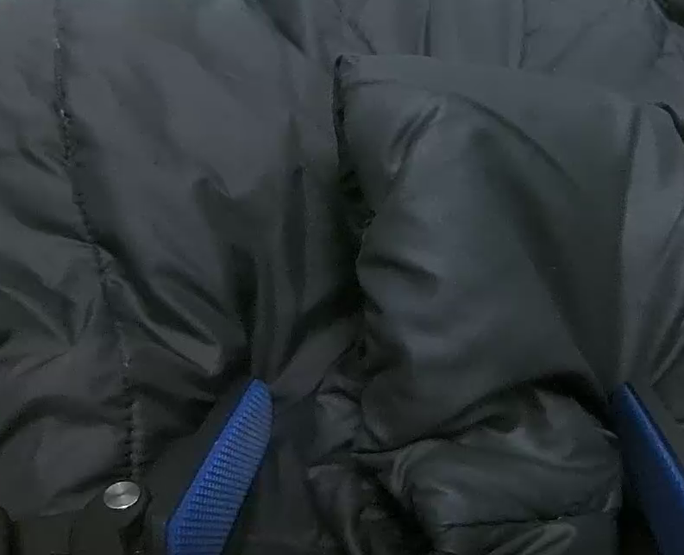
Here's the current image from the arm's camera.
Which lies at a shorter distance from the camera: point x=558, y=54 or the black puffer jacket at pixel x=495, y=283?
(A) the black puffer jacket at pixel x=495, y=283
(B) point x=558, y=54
(A)
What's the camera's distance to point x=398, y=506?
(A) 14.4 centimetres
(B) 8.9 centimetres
(B)
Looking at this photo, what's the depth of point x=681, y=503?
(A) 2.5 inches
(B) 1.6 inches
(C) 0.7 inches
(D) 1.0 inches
(A)
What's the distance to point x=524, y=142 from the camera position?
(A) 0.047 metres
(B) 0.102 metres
(B)
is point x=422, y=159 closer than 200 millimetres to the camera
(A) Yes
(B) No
(A)
